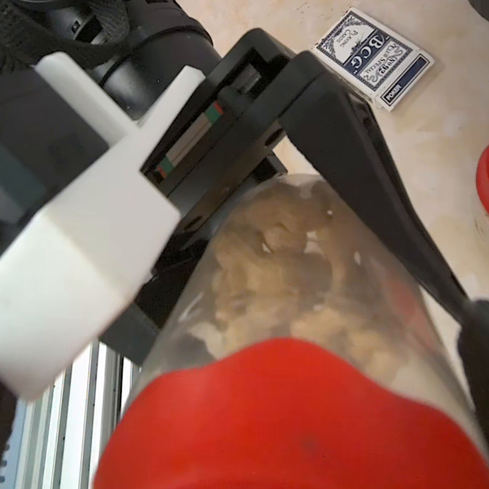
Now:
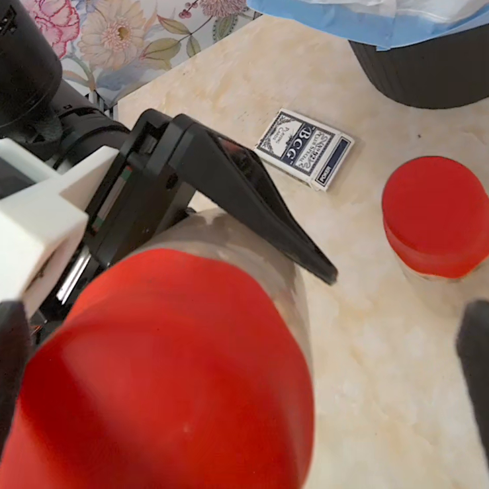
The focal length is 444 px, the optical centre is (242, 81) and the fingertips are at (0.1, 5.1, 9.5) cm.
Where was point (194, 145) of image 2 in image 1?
[323, 103]
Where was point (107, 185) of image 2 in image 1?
[183, 122]
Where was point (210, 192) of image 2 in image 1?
[322, 164]
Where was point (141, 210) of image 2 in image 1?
[226, 164]
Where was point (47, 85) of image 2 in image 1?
out of view
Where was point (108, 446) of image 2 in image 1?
out of view
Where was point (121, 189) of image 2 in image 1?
[203, 133]
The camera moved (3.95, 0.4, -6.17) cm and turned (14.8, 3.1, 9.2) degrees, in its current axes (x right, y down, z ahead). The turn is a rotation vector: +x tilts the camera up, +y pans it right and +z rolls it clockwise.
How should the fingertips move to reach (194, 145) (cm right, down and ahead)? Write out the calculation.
Match in image 1: (323, 103)
Lens distortion: small
Corrected for the turn = (323, 103) rotated by (-14.8, -3.1, -9.2) degrees = (313, 209)
Parallax in x = 313 - 194 = 119 px
Pixels from centre = 313 - 242 = 71 px
Depth = (focal length × move right - pixels from centre × move ahead) / parallax = (444 × 3.95 - 71 × (-6.17)) / 119 = (1753.8 - (-438.07)) / 119 = 2191.87 / 119 = 18.4 cm
Right of the camera ≈ -2.0 cm
Down from the camera ≈ 2.4 cm
From the fingertips = (right, down, depth) - fingertips = (-2.0, 2.4, 18.4) - (0.1, 5.1, 9.5) = (-2.1, -2.7, 8.9) cm
Would the fingertips close on that exact spot? no
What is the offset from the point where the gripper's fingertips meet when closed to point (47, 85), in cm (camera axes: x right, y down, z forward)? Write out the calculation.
Match in image 1: out of view, so can't triangulate
Estimated depth ≈ 22.4 cm
Right of the camera = (x - centre x) × depth / focal length = (47 - 242) × 22.4 / 444 = -9.8 cm
Down from the camera = (y - centre y) × depth / focal length = (85 - 81) × 22.4 / 444 = 0.2 cm
From the fingertips = (right, down, depth) - fingertips = (-9.8, 0.2, 22.4) - (0.1, 5.1, 9.5) = (-9.9, -4.9, 12.9) cm
Would the fingertips close on that exact spot? no
